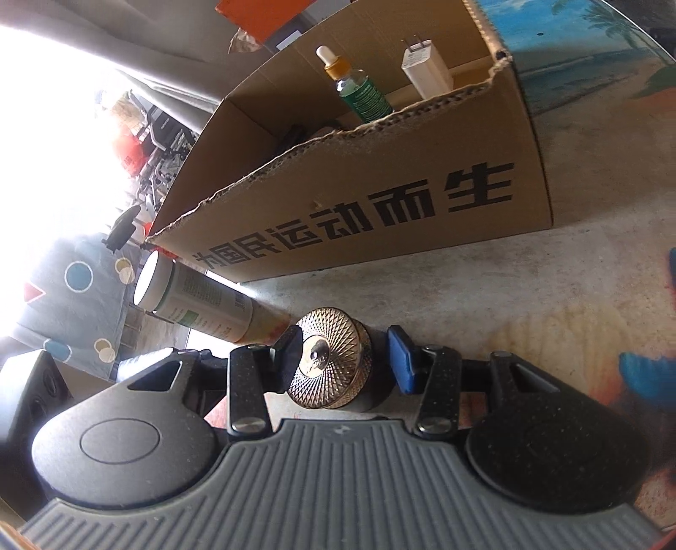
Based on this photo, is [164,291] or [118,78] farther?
[118,78]

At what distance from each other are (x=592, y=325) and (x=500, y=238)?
7.8 centimetres

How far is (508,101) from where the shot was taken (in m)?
0.09

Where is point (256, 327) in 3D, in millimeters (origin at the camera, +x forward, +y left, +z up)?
(288, 81, -65)

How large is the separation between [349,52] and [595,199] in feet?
0.89

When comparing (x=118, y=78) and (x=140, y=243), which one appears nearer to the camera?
(x=118, y=78)

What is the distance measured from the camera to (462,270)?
184mm

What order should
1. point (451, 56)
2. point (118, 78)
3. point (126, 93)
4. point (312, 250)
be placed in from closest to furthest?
point (312, 250), point (451, 56), point (118, 78), point (126, 93)

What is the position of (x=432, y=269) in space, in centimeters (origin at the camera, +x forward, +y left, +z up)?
(19.8, -5.8, -0.7)

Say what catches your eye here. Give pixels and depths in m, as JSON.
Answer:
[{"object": "tabletop", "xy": [549, 296], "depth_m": 0.143}, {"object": "cardboard box", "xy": [359, 203], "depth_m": 0.163}]

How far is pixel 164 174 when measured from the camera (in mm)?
1569

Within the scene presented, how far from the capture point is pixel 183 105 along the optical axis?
1212 millimetres

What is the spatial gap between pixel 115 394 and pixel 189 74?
141.2 centimetres

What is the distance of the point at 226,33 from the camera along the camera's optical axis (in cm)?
115.9

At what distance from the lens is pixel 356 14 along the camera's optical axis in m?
0.24

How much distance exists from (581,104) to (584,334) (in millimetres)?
171

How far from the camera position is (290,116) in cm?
38.0

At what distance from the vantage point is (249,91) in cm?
34.8
